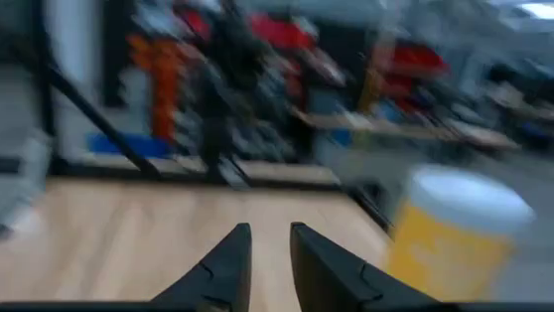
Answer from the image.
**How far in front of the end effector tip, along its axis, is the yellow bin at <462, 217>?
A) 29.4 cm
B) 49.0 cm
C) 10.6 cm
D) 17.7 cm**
D

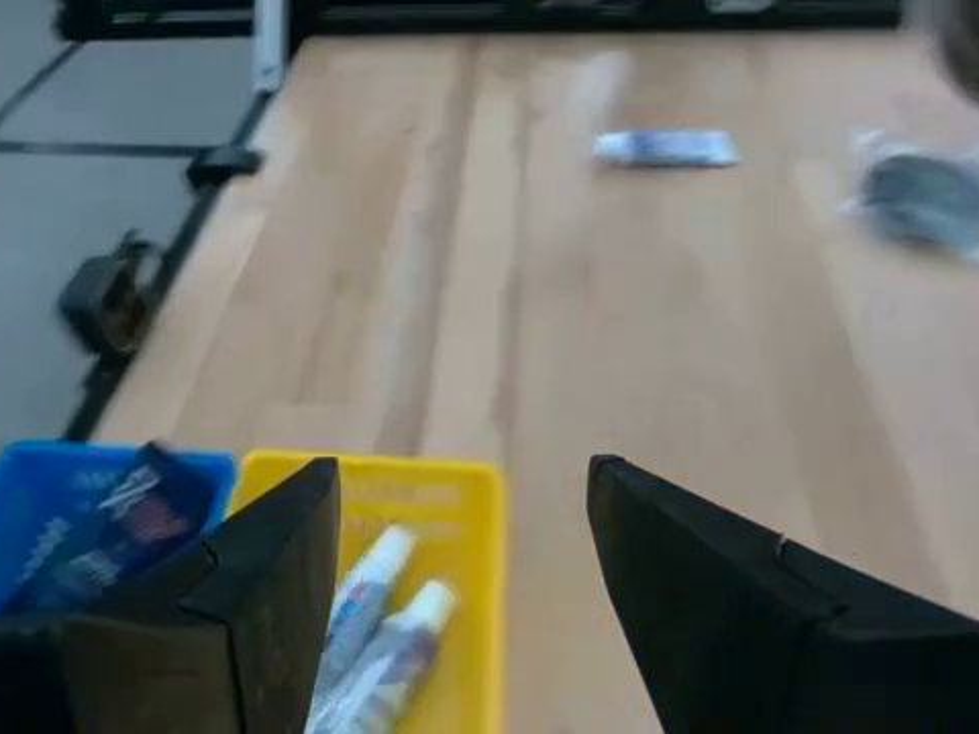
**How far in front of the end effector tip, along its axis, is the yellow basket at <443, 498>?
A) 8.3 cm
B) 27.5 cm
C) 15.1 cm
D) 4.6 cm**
C

